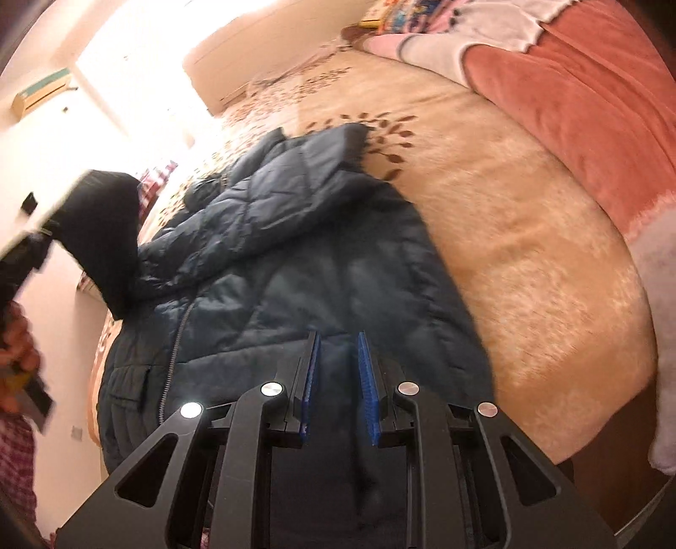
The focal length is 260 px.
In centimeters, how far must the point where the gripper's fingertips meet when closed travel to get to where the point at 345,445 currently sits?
7.2

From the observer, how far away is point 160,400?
20.6 cm

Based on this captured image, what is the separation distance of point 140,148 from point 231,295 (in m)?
2.983

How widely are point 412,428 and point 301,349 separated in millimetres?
131

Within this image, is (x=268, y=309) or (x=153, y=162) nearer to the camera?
(x=268, y=309)

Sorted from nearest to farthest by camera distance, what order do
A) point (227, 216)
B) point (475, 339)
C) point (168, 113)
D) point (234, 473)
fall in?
point (234, 473)
point (475, 339)
point (227, 216)
point (168, 113)

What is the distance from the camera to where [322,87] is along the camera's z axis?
65.8 cm

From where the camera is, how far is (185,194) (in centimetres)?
47.3

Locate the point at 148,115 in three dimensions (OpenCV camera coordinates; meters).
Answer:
(-2.262, -1.938, 2.076)

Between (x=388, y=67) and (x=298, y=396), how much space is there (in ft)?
2.700

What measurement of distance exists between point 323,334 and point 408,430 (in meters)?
0.130

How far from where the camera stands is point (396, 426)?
64 millimetres

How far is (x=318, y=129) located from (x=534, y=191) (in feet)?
1.324

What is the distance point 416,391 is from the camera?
74 millimetres

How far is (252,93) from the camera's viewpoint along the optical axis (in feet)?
4.020

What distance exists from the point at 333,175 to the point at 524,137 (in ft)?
0.841

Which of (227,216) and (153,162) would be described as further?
(153,162)

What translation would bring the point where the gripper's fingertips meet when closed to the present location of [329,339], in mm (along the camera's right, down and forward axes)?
(-6, 9, 56)

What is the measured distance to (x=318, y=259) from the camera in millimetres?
235

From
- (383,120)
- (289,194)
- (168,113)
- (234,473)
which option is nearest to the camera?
(234,473)

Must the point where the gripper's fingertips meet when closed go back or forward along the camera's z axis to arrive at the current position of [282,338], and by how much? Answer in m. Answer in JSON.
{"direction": "forward", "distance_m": 0.071}

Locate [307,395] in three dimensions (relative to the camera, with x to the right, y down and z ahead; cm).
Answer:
(-0.9, 3.8, 7.8)

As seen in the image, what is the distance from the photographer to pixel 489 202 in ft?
0.708

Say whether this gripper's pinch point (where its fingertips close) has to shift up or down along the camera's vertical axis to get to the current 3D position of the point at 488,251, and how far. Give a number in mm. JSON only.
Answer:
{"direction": "up", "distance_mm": 58}

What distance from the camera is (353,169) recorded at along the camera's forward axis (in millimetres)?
254

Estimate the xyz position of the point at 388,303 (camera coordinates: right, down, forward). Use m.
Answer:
(0.037, 0.019, 0.181)

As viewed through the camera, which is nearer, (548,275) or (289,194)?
(548,275)
